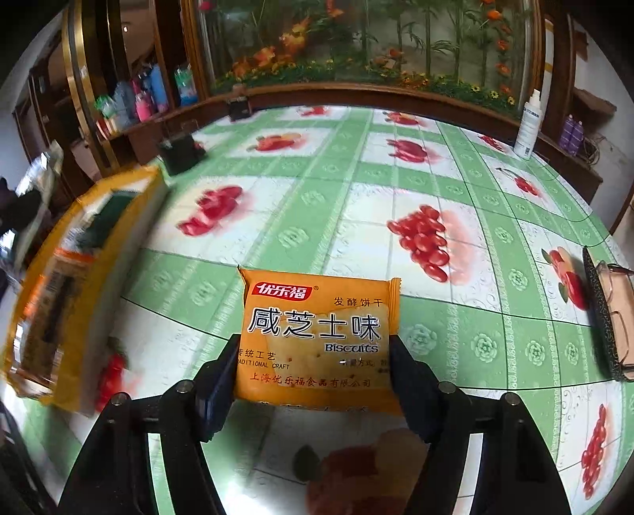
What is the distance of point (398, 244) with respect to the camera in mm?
186

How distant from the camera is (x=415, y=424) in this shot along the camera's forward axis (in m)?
0.068

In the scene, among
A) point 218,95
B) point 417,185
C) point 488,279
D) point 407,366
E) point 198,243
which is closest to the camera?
point 407,366

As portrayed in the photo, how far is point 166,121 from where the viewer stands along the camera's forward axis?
1.006 m

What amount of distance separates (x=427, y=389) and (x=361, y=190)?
20.9 cm

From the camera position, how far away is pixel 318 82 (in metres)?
0.935

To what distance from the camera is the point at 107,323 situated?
14.6 cm

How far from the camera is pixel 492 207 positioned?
0.719ft

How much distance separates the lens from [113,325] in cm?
15.2

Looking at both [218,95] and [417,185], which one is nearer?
[417,185]

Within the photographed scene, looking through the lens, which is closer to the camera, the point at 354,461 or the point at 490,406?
the point at 490,406

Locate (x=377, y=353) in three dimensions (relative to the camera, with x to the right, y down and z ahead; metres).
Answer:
(0.028, 0.035, 0.100)

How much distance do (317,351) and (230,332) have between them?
0.074 meters

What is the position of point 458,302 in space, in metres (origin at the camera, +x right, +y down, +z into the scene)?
(0.102, 0.021, 0.148)

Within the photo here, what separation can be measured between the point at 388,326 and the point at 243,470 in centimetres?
10.8

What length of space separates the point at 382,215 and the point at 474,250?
0.295 ft

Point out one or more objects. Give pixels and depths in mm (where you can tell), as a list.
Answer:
- green fruit-print tablecloth (357, 206): 220 mm
- white spray bottle (527, 127)
- box (119, 198): 196 mm
- dark case (606, 317)
- orange biscuit packet (317, 325): 104 mm

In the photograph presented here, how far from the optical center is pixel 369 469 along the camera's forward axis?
0.299 ft
